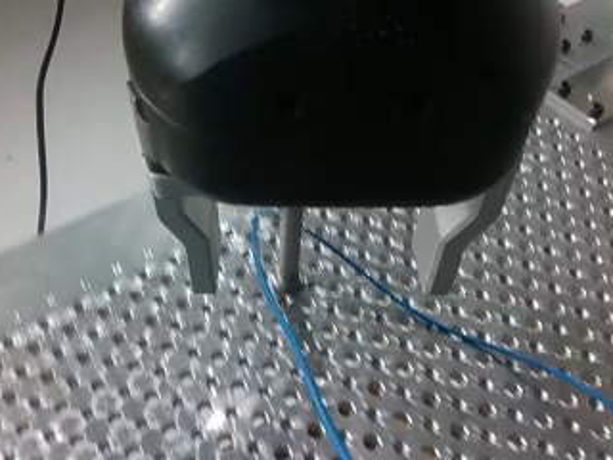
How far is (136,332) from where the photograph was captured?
1.044 feet

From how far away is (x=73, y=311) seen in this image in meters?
0.32

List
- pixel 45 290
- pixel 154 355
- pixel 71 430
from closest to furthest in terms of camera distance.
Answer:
pixel 71 430 → pixel 154 355 → pixel 45 290

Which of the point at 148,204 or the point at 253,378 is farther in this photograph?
the point at 148,204

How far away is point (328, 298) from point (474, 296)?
0.283 ft

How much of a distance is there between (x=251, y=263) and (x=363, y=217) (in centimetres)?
8.1

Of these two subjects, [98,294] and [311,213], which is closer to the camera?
[98,294]

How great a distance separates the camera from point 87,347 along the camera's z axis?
0.31 m

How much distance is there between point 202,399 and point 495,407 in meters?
0.15

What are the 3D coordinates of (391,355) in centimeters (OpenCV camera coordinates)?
(4.7, 6.9, 31.9)

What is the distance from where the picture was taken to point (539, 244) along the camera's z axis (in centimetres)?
37.7

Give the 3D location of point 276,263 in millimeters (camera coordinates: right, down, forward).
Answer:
(-18, 20, 353)

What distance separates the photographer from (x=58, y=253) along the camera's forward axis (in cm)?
34.8

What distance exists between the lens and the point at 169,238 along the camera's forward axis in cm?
36.1

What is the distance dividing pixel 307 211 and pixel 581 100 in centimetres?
24.2

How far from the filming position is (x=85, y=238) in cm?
35.7

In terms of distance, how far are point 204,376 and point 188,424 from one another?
1.04 inches

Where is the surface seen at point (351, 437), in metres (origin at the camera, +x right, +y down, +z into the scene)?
(0.022, 0.104, 0.289)

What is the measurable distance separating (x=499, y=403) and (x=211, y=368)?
151 mm

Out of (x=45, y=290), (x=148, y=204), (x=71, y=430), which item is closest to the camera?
(x=71, y=430)

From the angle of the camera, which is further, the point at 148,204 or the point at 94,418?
the point at 148,204

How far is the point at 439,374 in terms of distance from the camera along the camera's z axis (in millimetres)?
315

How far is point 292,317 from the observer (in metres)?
0.33
